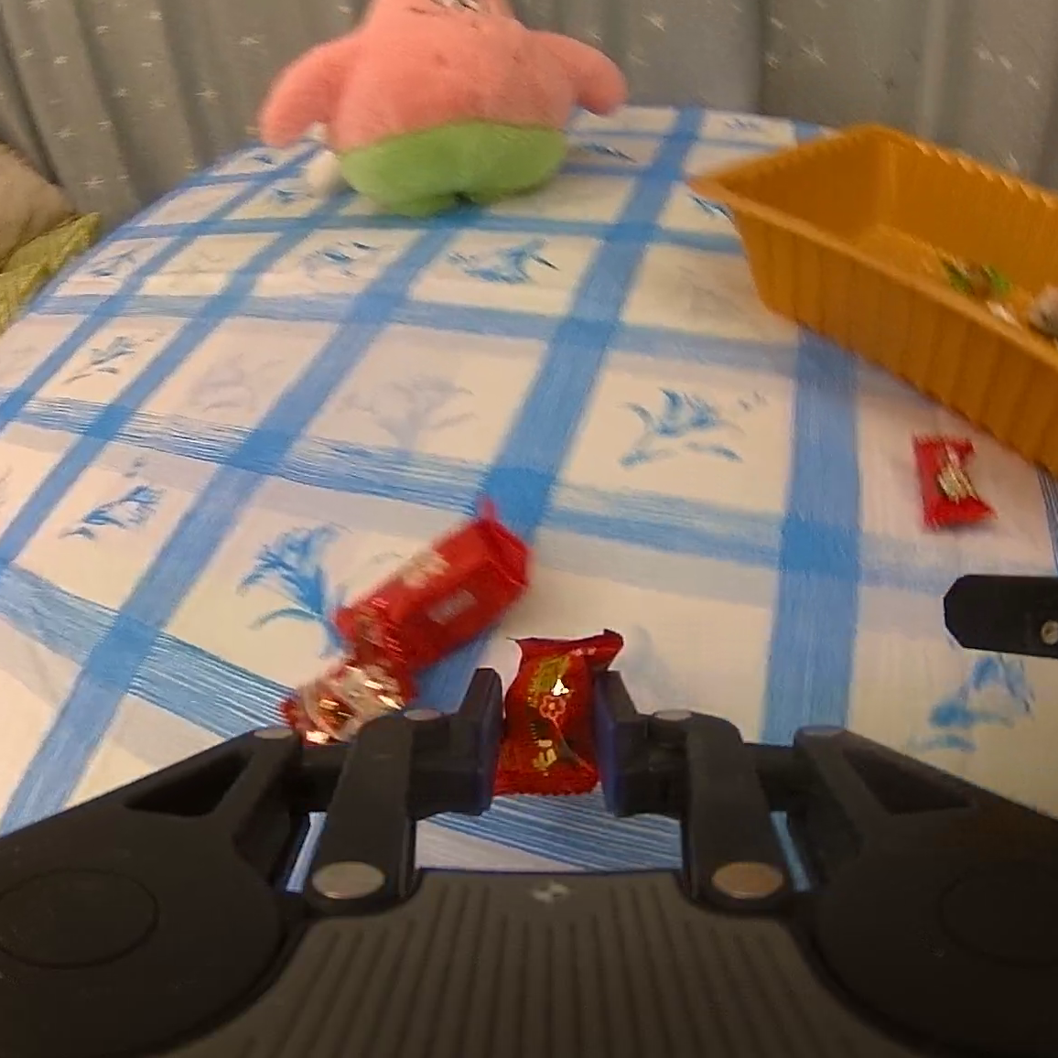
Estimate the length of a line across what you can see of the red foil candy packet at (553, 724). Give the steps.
Physical size ≈ 3.5 cm
Opposite edges: (541, 793), (569, 640)
Apparent size = √((569 - 541)² + (793 - 640)²) = 156 px
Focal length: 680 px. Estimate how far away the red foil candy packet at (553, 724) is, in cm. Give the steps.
Depth = focal length × physical size / apparent size = 680 × 3.5 / 156 = 15.3 cm
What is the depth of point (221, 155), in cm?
80.5
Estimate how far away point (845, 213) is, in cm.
35.6
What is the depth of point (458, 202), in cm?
43.8
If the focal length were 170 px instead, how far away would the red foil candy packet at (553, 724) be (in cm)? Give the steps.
Depth = focal length × physical size / apparent size = 170 × 3.5 / 156 = 3.8 cm
